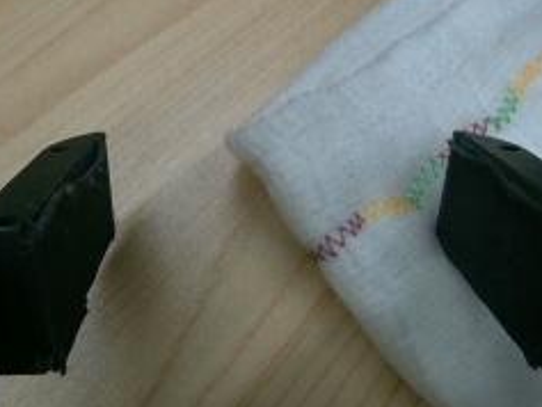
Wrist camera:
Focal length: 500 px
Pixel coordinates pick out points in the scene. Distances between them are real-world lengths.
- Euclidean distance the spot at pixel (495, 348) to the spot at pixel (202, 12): 4.1 in
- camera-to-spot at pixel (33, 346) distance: 2.7 in
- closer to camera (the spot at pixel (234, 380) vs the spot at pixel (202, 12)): The spot at pixel (234, 380)
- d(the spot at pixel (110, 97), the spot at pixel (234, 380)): 2.8 in
